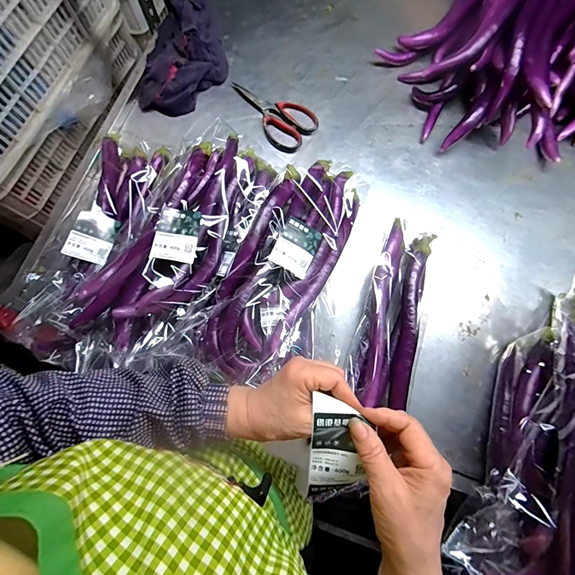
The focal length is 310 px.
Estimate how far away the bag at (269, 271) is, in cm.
49.0
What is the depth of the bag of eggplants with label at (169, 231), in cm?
47.3
